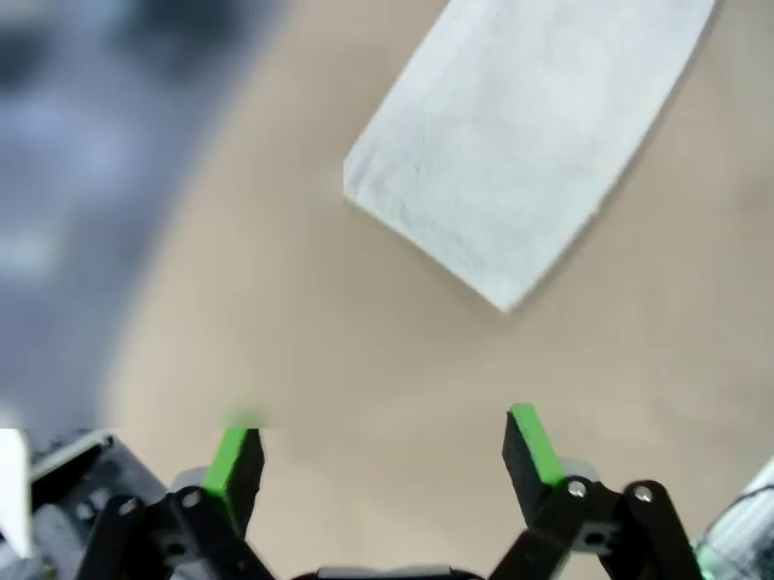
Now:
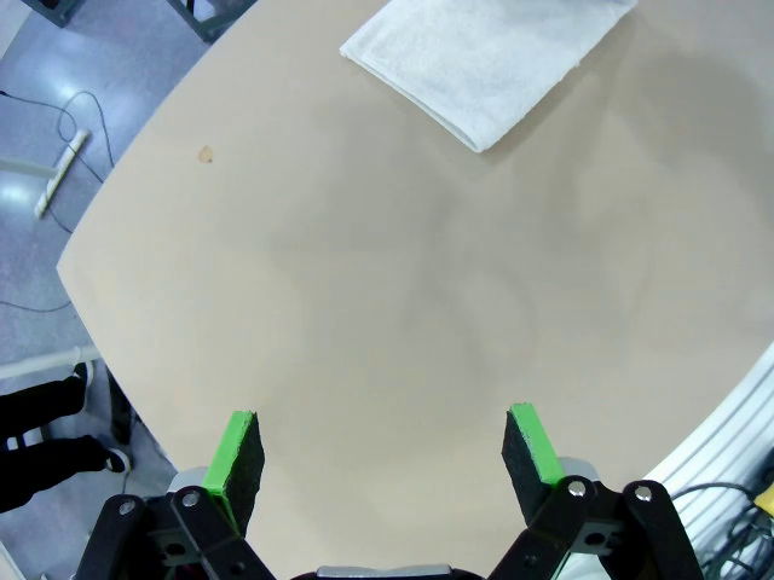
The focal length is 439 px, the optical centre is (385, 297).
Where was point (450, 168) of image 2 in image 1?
[487, 325]
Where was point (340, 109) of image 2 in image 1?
[350, 269]
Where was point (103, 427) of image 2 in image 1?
hidden
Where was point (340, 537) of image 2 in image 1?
out of view
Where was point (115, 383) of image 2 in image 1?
hidden
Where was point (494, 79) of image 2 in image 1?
[520, 208]
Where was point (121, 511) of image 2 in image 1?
on the gripper
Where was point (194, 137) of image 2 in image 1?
[194, 309]
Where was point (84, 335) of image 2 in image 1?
hidden
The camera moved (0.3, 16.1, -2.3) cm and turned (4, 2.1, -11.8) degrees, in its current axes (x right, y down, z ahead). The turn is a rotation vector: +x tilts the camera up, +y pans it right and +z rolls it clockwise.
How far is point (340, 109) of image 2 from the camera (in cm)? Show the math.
Same point in image 1: (350, 269)
Lens distortion: too large to triangulate
Depth ≈ 36.0 cm
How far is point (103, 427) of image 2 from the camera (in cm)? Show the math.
Same point in image 1: hidden, so can't triangulate
Depth ≈ 151.4 cm
